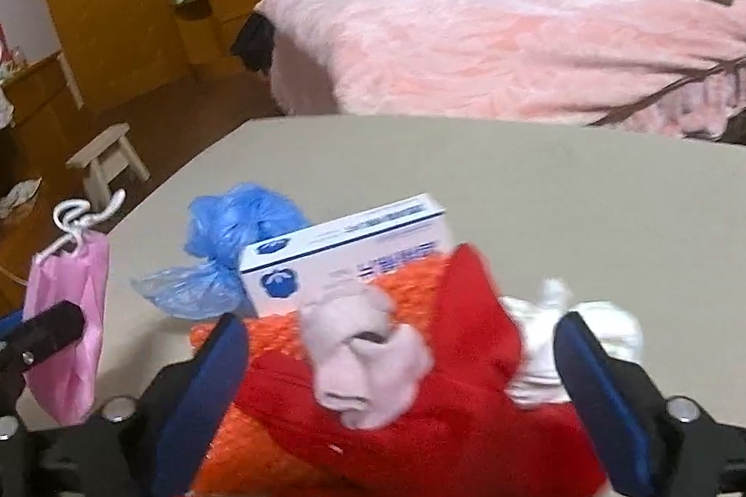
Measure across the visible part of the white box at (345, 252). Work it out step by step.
True size ~ 10.3 cm
Edge pixels: (243, 286), (445, 221)
Apparent size = sqrt((445 - 243)**2 + (286 - 221)**2) = 212 px
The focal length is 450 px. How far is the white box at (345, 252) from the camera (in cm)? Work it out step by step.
Depth = focal length * true size / apparent size = 450 * 10.3 / 212 = 21.9 cm
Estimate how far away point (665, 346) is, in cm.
18.7
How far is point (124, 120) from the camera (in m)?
2.658
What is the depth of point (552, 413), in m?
0.151
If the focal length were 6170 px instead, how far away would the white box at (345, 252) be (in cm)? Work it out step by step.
Depth = focal length * true size / apparent size = 6170 * 10.3 / 212 = 299.8 cm
